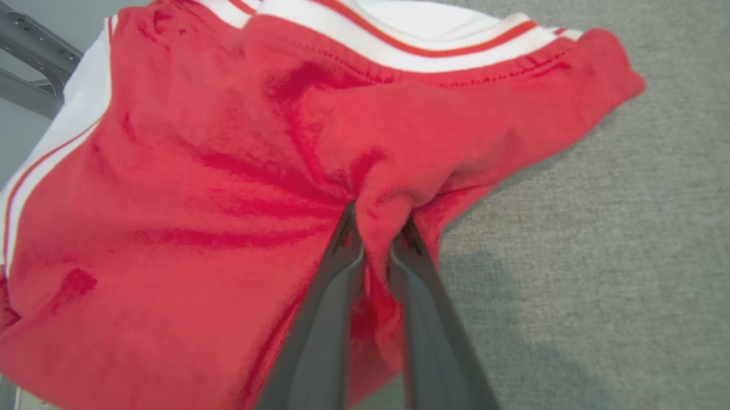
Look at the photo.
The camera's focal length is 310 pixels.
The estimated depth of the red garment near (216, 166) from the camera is 5 inches.
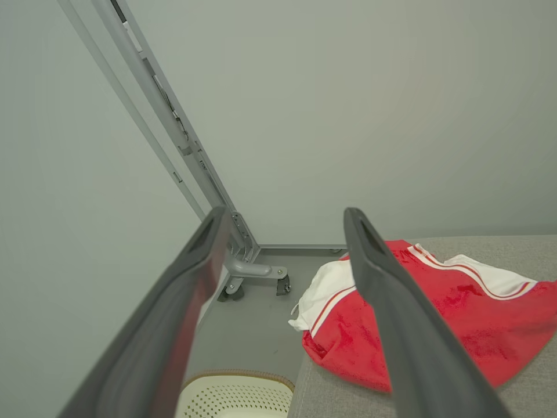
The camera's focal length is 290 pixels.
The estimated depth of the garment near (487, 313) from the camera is 11 inches.
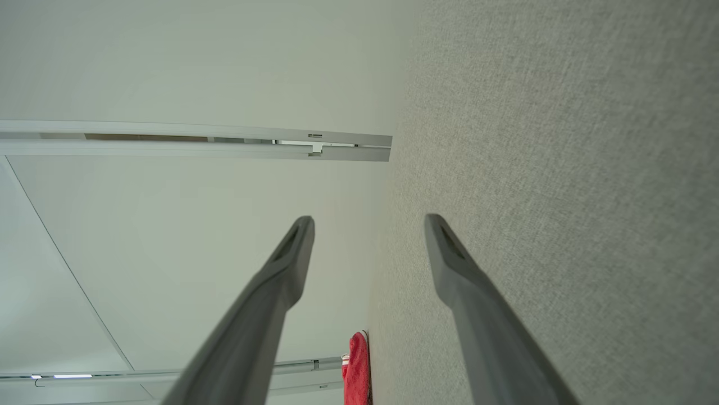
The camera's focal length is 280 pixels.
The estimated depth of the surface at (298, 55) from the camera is 25 inches.
